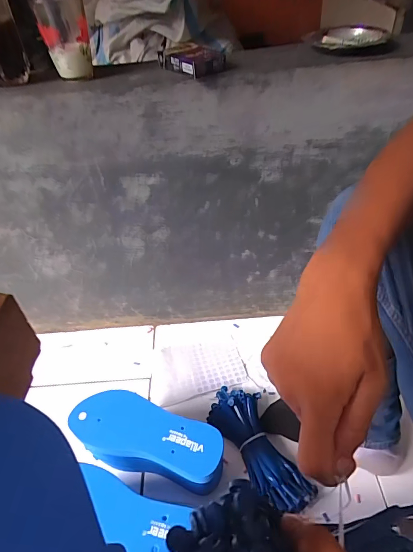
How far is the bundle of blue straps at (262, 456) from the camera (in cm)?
60.7
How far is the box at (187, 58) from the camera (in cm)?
49.1
